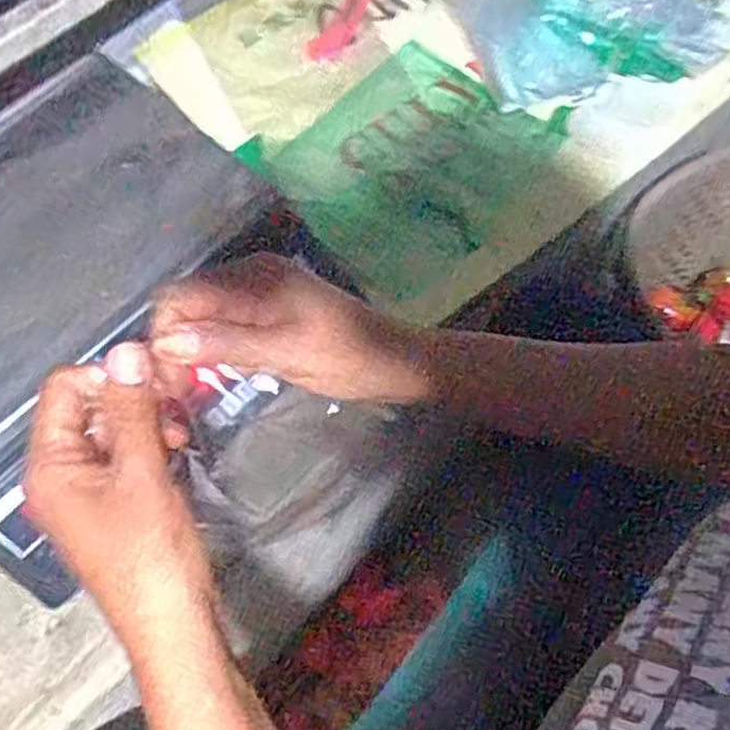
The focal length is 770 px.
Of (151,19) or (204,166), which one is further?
(151,19)

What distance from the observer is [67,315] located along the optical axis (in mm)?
564

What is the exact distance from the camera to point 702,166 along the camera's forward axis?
82.0 centimetres

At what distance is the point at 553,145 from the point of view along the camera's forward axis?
2.480 ft

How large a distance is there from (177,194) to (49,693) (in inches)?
15.07

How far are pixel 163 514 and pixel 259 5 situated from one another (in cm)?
66.0

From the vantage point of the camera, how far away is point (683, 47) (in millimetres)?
785

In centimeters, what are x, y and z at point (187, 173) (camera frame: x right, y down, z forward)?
(-13.9, -15.0, 61.2)

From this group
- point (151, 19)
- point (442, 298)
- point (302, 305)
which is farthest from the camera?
point (151, 19)

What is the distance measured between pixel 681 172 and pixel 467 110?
0.807 ft

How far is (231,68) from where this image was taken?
0.788m

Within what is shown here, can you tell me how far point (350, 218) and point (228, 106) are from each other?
0.584 ft

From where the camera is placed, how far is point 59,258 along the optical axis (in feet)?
1.916

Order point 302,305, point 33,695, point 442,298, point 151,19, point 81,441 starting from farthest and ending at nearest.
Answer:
point 151,19, point 442,298, point 33,695, point 302,305, point 81,441

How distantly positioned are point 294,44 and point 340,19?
0.054 meters

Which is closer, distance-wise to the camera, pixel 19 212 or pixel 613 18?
pixel 19 212

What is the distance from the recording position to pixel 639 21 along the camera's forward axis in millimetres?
767

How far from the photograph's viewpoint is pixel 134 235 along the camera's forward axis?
586 millimetres

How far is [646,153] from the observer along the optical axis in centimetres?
78.0

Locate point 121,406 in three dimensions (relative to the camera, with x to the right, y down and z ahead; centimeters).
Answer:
(-9.8, 1.7, 31.3)

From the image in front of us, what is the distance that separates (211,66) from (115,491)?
0.601 meters

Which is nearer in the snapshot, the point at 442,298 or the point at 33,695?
the point at 33,695

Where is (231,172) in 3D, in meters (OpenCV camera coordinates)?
(-0.108, -0.156, 0.634)
